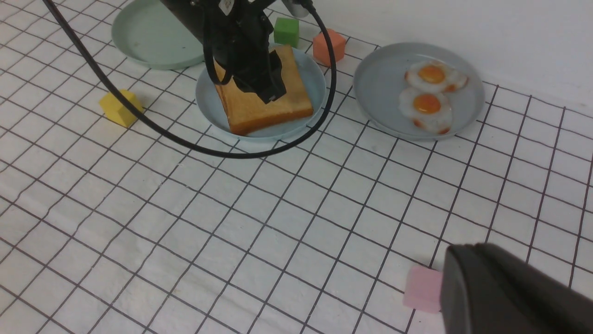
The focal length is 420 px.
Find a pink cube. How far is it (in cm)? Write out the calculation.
Location: (425, 279)
Opposite edges: (420, 310), (428, 268)
Span in pixels = sqrt((428 - 420)^2 + (310 - 268)^2) = 43 px
True span: about 4.6 cm
Distance from the camera = focal length * true span / span in pixels = 420 * 4.6 / 43 = 44.9 cm
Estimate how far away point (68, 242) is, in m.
0.499
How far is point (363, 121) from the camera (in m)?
0.598
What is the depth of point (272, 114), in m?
0.554
